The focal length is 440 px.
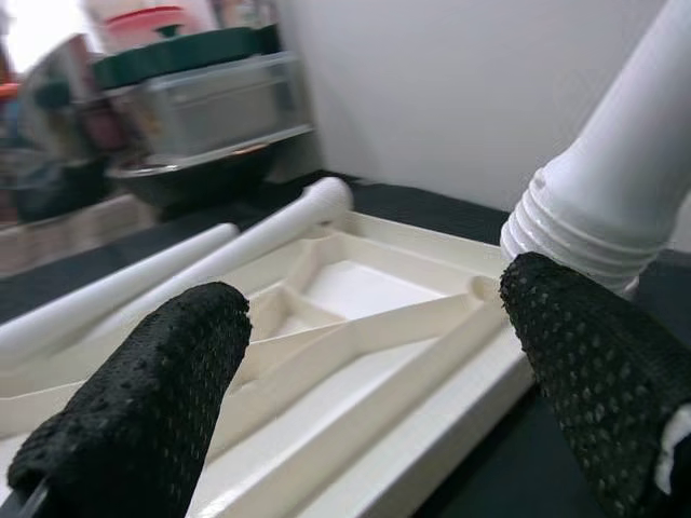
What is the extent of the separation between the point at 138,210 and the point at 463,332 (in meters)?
0.816

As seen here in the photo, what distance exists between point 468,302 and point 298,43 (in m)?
0.632

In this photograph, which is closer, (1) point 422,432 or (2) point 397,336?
(1) point 422,432

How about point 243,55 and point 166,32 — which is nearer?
point 243,55

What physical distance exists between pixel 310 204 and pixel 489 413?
1.001 ft

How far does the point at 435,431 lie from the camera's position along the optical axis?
0.705ft

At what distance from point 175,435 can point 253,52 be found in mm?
786

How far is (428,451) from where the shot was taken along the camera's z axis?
0.684 ft

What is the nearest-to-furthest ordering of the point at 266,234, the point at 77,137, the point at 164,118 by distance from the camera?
1. the point at 266,234
2. the point at 164,118
3. the point at 77,137

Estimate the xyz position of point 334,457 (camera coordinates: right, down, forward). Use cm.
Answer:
(-0.5, 9.8, 22.1)

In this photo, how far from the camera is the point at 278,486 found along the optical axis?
0.671 ft

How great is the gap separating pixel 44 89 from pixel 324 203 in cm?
73.0

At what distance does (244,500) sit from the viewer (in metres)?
0.197

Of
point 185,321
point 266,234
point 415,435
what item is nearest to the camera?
point 185,321

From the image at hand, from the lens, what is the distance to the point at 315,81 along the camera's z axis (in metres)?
0.764

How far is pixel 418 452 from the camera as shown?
20.6cm

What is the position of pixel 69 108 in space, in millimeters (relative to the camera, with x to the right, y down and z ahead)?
(-561, -314, 904)

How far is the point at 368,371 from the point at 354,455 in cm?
7.6

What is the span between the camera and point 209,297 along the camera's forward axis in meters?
0.089

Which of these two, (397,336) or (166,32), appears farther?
(166,32)

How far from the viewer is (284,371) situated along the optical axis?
28.4 centimetres

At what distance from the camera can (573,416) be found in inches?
2.97

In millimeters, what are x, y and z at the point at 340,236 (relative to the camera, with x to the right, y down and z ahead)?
(-4, -26, 467)
